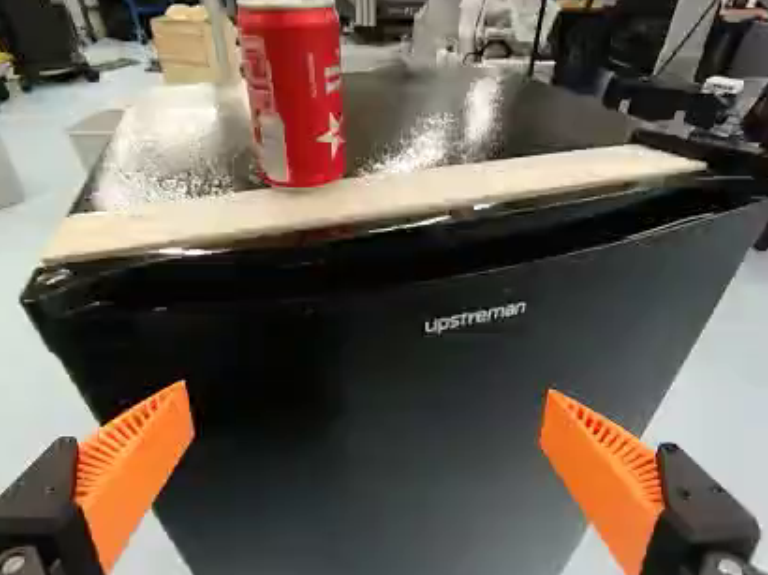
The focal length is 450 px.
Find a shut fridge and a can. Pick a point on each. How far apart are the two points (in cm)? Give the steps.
Shut fridge: at (504, 109), depth ~ 44.1 cm
Can: at (293, 100), depth ~ 25.6 cm
Difference across the image ~ 19.1 cm
Depth difference = 44.1 - 25.6 = 18.5 cm
Distance = sqrt(difference across the image**2 + depth difference**2) = sqrt(19.1**2 + 18.5**2) = 26.6 cm
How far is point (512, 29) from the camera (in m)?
2.240
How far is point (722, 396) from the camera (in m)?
1.152
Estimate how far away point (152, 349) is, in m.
0.241
